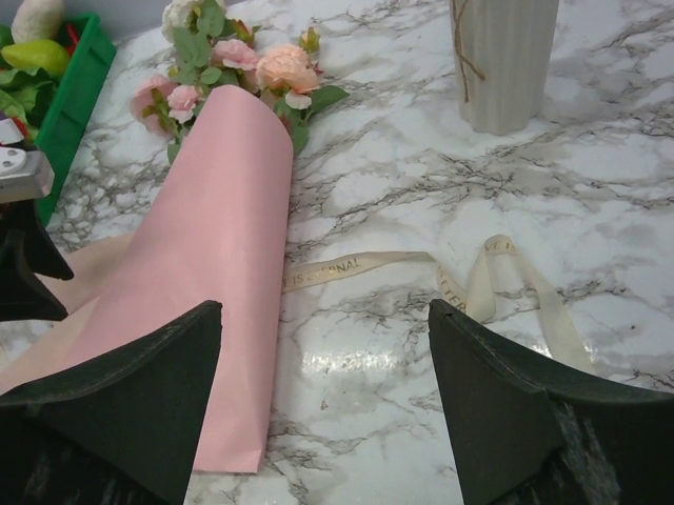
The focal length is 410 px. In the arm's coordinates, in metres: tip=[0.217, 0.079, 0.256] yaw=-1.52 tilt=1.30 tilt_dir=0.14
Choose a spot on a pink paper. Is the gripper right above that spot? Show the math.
Pink paper: pixel (209, 241)
Going straight down, the gripper lands at: (421, 383)
Offset right in the image ~ -0.176 m
Offset up in the image ~ 0.128 m
Image right, in the arm's axes = (cos(yaw), sin(yaw)) = (cos(-1.52), sin(-1.52)) = (0.051, -0.999)
Image up, in the arm's axes = (-sin(yaw), cos(yaw)) = (0.999, 0.051)
Move = offset right * image right + offset up * image up = -0.176 * (0.051, -0.999) + 0.128 * (0.999, 0.051) = (0.119, 0.182) m
Target = tip + move = (0.217, 0.079) + (0.119, 0.182) = (0.336, 0.261) m
Length of the move = sqrt(0.119**2 + 0.182**2) = 0.217 m
Lined up (within 0.02 m)? 0.217 >= 0.02, so no
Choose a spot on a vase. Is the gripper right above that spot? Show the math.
Vase: pixel (501, 37)
Going straight down, the gripper lands at: (421, 383)
Offset right in the image ~ 0.102 m
Offset up in the image ~ 0.236 m
Image right, in the arm's axes = (cos(yaw), sin(yaw)) = (cos(-1.52), sin(-1.52)) = (0.051, -0.999)
Image up, in the arm's axes = (-sin(yaw), cos(yaw)) = (0.999, 0.051)
Move = offset right * image right + offset up * image up = 0.102 * (0.051, -0.999) + 0.236 * (0.999, 0.051) = (0.241, -0.090) m
Target = tip + move = (0.217, 0.079) + (0.241, -0.090) = (0.458, -0.011) m
Length of the move = sqrt(0.241**2 + (-0.090)**2) = 0.257 m
Lined up (within 0.02 m)? 0.257 >= 0.02, so no
